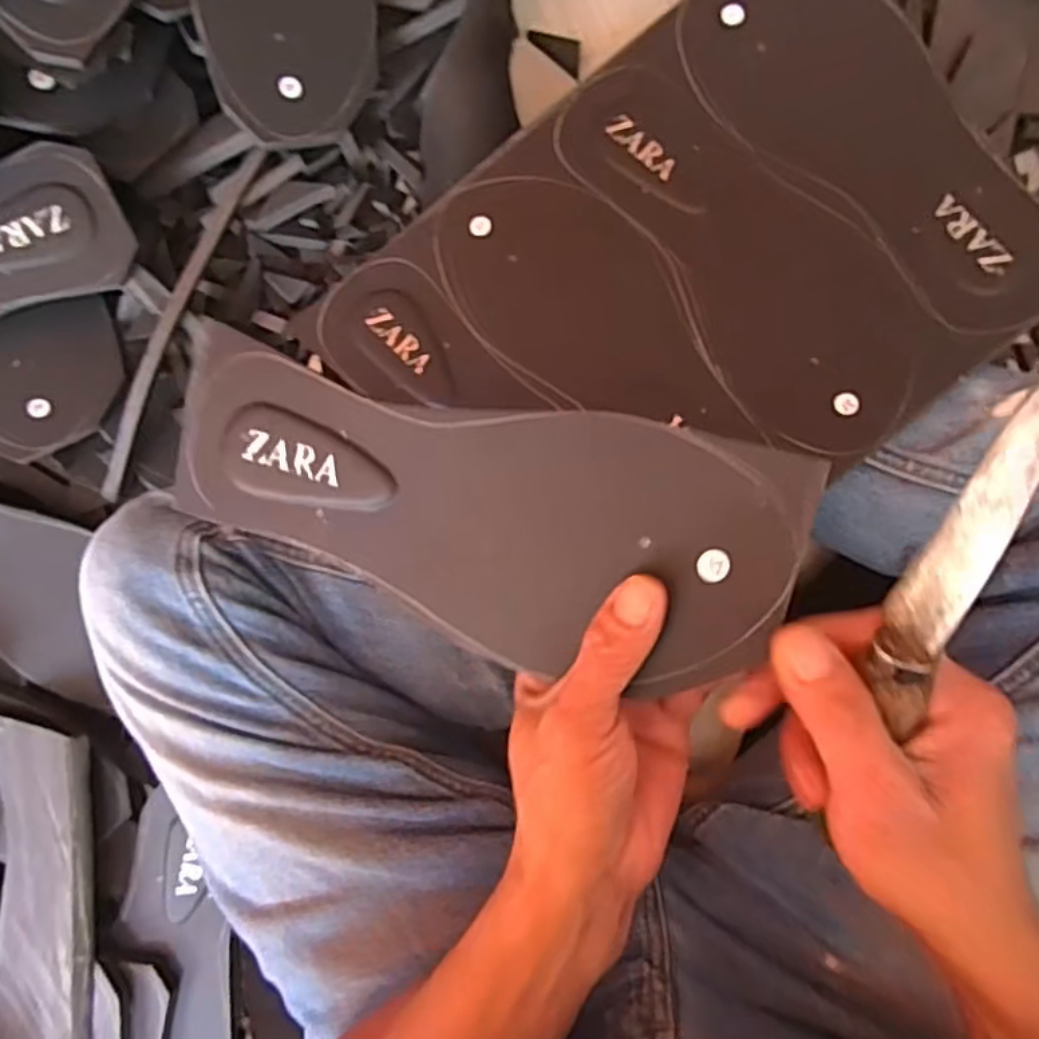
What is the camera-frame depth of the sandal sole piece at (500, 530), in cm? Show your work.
Edge pixels: (179, 456), (792, 592)
Real span parallel to the image plane ≈ 24.5 cm
Span in pixels = √((792 - 179)² + (592 - 456)²) = 628 px
Focal length ≈ 750 px
Distance = focal length · real span / span in pixels = 750 · 24.5 / 628 = 29.3 cm
